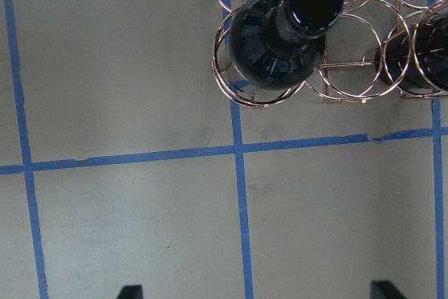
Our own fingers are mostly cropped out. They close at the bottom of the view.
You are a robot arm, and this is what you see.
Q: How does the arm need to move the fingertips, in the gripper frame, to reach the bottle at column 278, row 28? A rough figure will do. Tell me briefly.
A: Looks like 2 cm right, 12 cm up and 6 cm forward.
